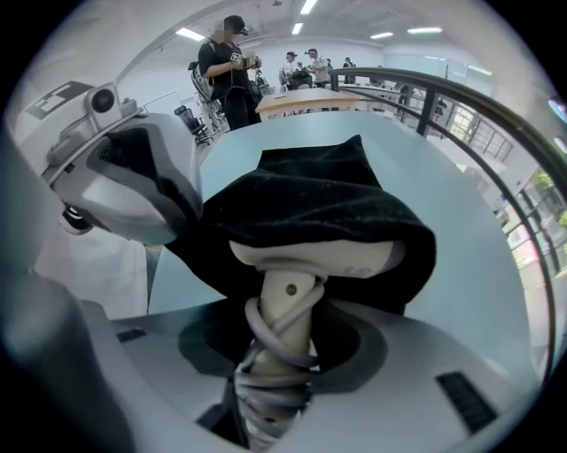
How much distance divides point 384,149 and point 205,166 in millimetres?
552

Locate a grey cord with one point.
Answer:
(265,333)

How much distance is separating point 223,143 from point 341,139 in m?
0.46

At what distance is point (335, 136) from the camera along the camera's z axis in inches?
13.91

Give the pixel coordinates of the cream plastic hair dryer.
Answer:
(310,257)

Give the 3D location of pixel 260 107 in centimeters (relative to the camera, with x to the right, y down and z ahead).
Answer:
(-19.0, -97.5, 84.5)

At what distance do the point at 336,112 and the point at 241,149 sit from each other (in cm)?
48.8

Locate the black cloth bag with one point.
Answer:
(310, 189)

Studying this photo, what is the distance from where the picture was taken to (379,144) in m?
0.30

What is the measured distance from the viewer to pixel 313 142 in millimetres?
347

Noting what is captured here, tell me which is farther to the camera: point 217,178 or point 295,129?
point 295,129

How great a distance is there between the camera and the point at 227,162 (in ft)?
1.22

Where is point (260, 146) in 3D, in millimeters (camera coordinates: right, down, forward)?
(-77, -268, 390)

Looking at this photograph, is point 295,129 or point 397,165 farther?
point 295,129

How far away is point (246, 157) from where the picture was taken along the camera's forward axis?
14.38 inches

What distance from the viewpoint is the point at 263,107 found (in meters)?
0.83

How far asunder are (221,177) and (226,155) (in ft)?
0.47

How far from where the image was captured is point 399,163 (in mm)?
250

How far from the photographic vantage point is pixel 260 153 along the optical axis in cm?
35.9

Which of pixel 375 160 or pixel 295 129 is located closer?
pixel 375 160
